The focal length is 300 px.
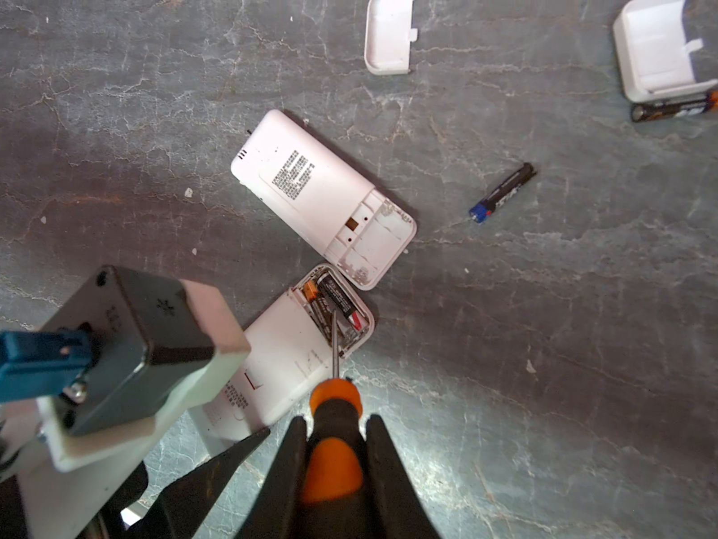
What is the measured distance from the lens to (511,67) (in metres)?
0.202

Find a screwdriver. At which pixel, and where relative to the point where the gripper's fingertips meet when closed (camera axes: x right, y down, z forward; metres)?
(332, 459), offset (0.004, -0.007, -0.025)

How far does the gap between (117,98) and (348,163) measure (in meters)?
0.212

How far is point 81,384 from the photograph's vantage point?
74 millimetres

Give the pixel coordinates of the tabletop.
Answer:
(558,327)

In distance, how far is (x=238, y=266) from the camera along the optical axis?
0.214 meters

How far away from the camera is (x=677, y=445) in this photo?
178 mm

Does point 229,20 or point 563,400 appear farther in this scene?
point 229,20

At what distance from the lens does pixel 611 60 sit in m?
0.195

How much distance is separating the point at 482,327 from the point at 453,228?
2.32 inches

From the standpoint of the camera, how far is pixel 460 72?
206 mm

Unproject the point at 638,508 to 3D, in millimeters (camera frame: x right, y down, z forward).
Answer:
(146, 118, 178)

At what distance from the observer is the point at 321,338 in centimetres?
18.5

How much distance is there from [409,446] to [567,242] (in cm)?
14.8

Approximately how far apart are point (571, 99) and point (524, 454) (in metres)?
0.199

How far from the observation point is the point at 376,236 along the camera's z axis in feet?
0.627

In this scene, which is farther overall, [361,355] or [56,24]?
[56,24]

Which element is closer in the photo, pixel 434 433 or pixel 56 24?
pixel 434 433

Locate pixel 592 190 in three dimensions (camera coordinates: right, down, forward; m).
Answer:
(0.136, -0.044, 0.191)
